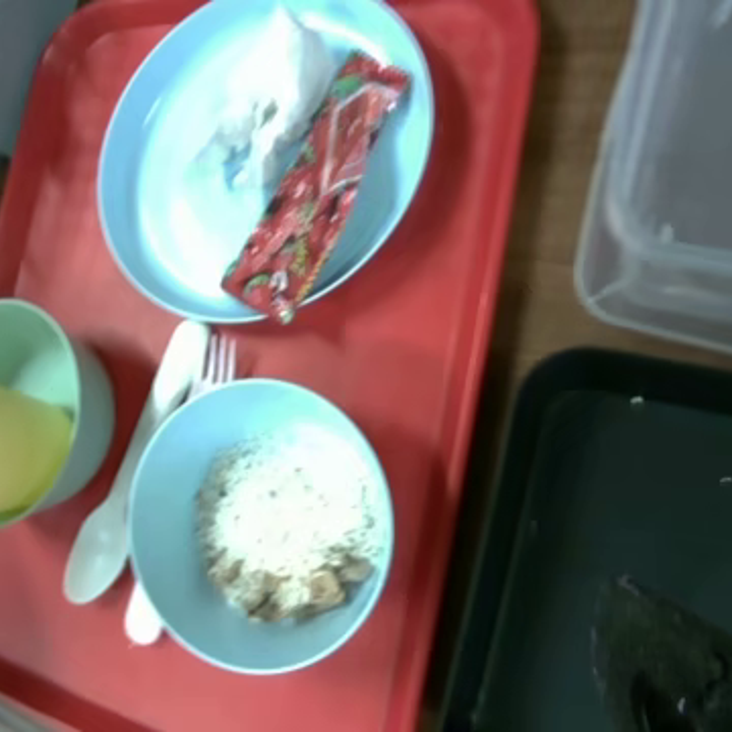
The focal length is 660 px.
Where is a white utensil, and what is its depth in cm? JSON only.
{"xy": [98, 558], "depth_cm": 34.2}
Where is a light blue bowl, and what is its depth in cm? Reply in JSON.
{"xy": [251, 407], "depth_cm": 29.5}
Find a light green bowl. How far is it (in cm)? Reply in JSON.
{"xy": [3, 344], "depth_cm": 37.5}
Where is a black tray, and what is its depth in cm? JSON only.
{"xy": [730, 486], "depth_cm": 24.5}
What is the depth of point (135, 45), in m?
0.40
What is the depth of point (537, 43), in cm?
28.9
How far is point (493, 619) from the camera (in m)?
0.27
